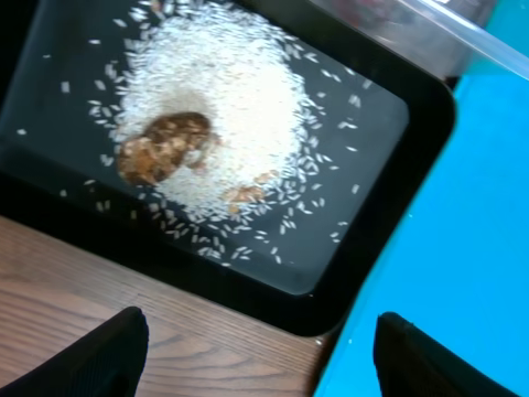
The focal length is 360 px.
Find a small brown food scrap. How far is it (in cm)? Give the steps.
Location: (174, 143)
Edge pixels: (118, 163), (210, 131)
Span in pixels = sqrt((210 - 118)^2 + (163 - 131)^2) = 97 px
Real span: about 6.3 cm
Depth = focal length * real span / span in pixels = 360 * 6.3 / 97 = 23.4 cm
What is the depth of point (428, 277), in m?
0.29
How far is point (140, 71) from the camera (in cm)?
22.9
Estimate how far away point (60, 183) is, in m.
0.24
